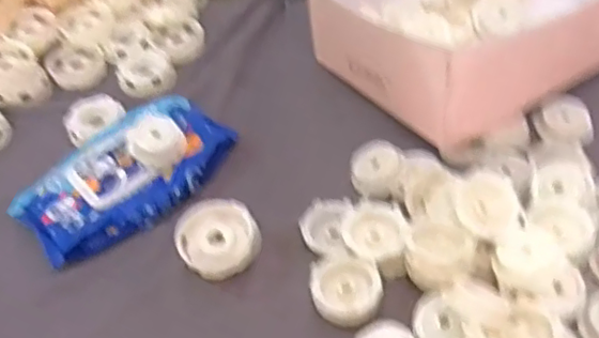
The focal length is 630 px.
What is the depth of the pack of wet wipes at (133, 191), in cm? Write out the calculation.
Endpoints: (52, 265), (229, 128)
True size ≈ 21.5 cm
Apparent size = √((229 - 52)² + (265 - 128)²) = 224 px
Depth = focal length · true size / apparent size = 630 · 21.5 / 224 = 60.5 cm
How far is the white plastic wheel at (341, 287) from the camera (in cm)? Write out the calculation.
Endpoints: (310, 291), (383, 291)
True size ≈ 5.9 cm
Apparent size = 383 - 310 = 73 px
Depth = focal length · true size / apparent size = 630 · 5.9 / 73 = 50.9 cm
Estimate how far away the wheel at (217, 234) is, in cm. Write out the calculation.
Endpoints: (173, 238), (261, 238)
True size ≈ 7.7 cm
Apparent size = 261 - 173 = 88 px
Depth = focal length · true size / apparent size = 630 · 7.7 / 88 = 55.1 cm
